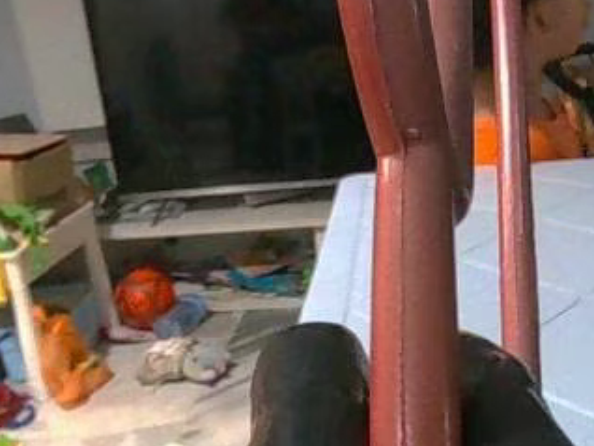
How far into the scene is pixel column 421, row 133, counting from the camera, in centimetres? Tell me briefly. Maybe 8.3cm.
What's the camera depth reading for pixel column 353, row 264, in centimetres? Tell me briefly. Its depth is about 56.8cm.
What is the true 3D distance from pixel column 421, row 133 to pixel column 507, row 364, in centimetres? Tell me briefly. About 2.7cm, straight-line.
